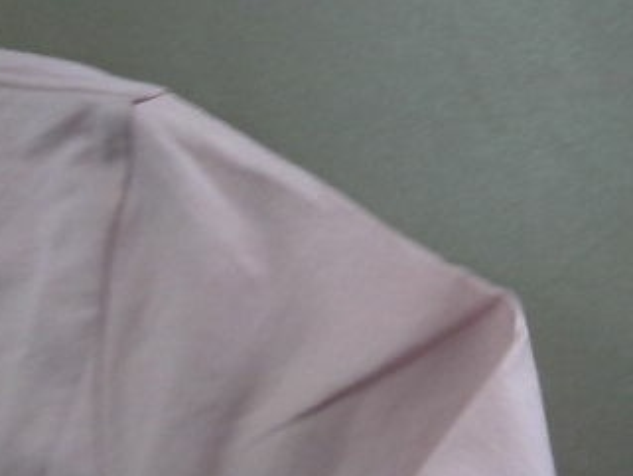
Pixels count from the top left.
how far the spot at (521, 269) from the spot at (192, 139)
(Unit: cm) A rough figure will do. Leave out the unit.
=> 9
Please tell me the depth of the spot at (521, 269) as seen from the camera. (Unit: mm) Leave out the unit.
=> 216
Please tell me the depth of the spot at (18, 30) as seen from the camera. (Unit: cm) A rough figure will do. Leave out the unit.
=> 27
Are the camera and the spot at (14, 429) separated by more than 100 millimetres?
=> Yep.
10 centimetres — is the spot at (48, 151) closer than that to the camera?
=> Nope.
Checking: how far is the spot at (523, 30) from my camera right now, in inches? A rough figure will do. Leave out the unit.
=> 9
